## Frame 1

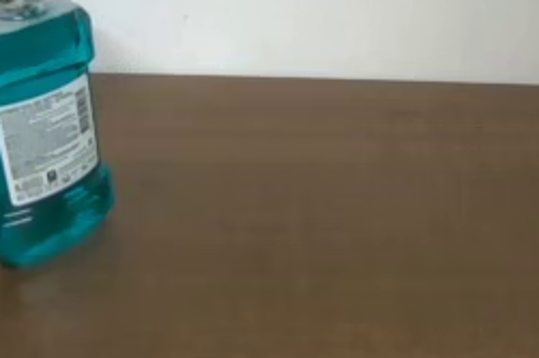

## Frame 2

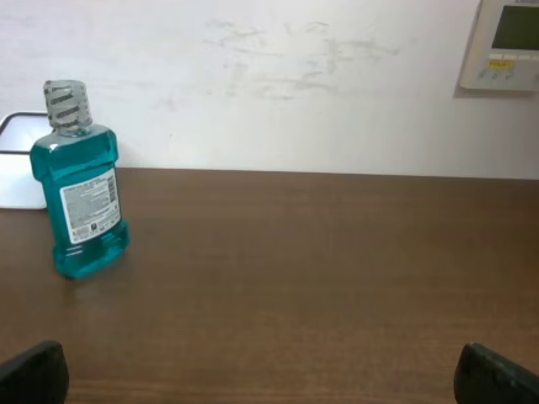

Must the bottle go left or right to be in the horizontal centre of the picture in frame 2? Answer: Right.
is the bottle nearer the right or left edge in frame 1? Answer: Left.
